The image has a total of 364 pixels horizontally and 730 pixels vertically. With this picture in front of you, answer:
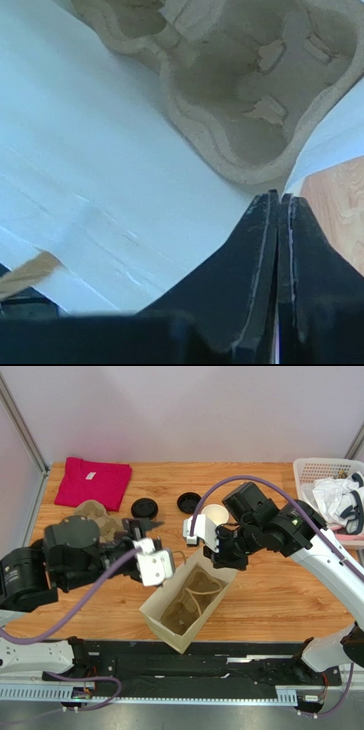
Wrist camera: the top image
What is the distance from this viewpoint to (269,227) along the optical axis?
0.118 metres

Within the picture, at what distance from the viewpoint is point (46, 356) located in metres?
0.035

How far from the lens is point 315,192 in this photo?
0.425 meters

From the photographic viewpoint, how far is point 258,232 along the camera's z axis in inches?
4.50

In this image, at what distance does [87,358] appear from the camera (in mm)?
35

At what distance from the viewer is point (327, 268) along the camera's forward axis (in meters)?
0.094

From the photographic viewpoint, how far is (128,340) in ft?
0.115

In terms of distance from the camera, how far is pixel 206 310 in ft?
0.261

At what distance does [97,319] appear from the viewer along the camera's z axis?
36 mm
